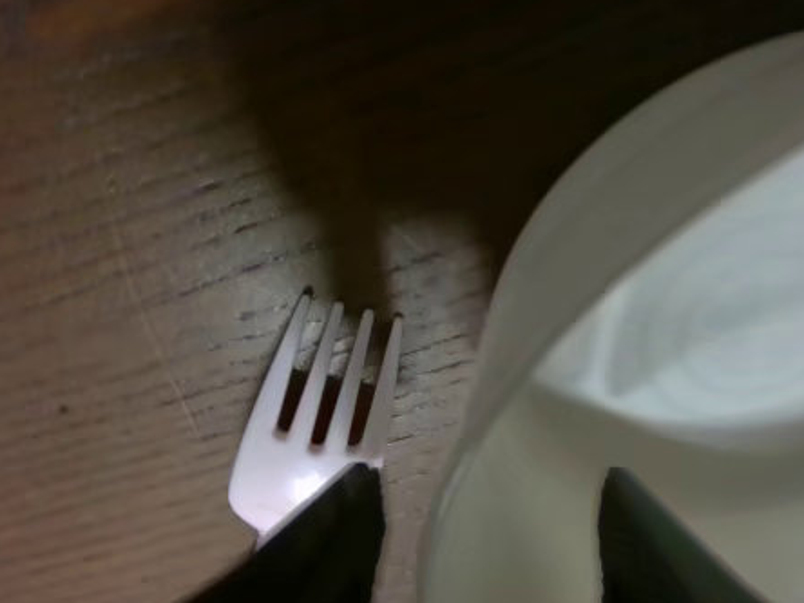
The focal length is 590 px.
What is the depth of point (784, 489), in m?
0.123
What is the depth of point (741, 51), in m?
0.081
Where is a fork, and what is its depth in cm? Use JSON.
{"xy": [290, 466], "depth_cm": 10.3}
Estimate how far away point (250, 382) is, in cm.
10.5
